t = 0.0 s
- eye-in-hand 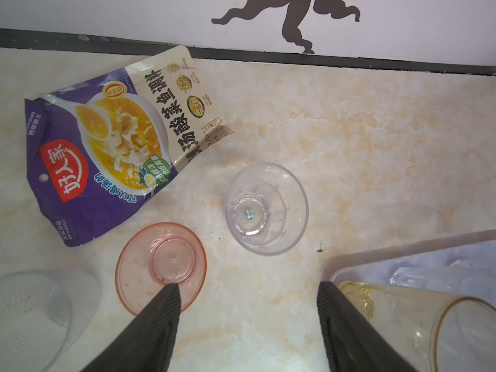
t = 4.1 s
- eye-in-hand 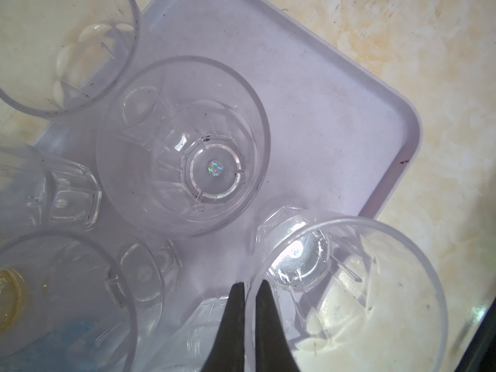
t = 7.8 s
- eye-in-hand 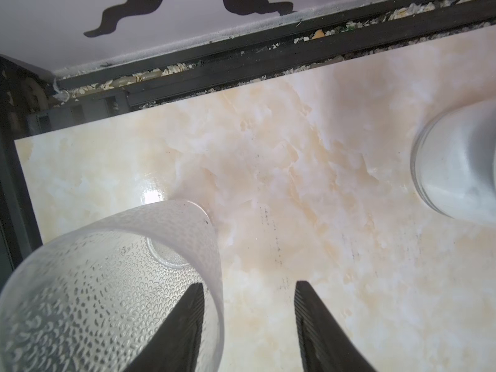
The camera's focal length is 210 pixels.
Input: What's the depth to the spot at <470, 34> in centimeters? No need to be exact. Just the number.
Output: 17
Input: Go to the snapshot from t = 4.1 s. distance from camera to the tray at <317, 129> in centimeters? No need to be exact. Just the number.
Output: 19
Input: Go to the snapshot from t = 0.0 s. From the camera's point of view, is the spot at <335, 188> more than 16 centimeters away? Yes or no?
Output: Yes
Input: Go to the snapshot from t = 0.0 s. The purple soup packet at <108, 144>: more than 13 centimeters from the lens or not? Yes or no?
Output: Yes
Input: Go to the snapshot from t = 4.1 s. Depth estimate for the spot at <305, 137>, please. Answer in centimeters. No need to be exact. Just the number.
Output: 19
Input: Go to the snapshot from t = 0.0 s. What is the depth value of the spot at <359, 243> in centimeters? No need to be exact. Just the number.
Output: 31
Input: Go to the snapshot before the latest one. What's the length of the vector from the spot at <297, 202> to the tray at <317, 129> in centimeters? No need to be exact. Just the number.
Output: 6
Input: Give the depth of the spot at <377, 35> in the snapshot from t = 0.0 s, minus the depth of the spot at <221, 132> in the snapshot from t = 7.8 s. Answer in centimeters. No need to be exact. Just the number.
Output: 22
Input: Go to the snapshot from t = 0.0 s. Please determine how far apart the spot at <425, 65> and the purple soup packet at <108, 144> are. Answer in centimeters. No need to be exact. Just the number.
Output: 63
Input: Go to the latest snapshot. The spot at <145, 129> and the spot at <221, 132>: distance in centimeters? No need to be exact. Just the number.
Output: 6
